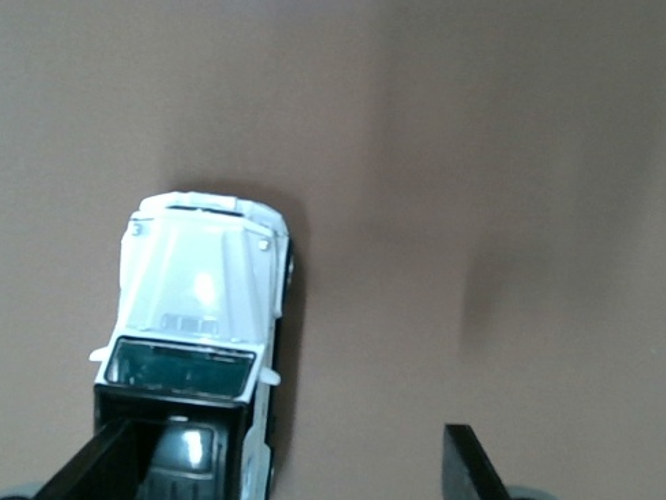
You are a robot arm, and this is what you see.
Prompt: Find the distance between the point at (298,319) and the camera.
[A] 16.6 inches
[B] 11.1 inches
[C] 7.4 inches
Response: C

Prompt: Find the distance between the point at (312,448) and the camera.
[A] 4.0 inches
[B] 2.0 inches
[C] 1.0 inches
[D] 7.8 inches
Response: D

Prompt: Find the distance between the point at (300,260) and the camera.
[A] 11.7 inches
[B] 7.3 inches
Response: B

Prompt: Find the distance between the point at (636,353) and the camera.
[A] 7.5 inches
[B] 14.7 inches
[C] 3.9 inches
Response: A

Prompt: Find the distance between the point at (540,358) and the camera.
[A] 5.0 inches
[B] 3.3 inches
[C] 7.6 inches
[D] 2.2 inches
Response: C

